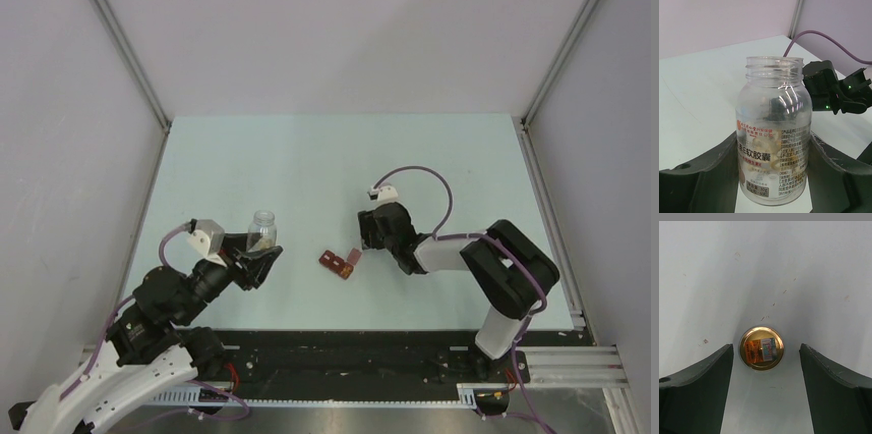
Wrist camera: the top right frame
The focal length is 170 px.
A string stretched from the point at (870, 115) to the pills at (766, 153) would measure 66.0 cm.
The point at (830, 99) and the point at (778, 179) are 32.1 cm apart.
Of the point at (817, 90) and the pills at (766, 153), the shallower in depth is the pills at (766, 153).
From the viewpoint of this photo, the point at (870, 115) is 63.0 cm away.
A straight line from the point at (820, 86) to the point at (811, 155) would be 27.9 cm long.
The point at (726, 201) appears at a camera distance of 9.5 cm.
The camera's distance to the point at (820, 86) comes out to 36.6 cm.
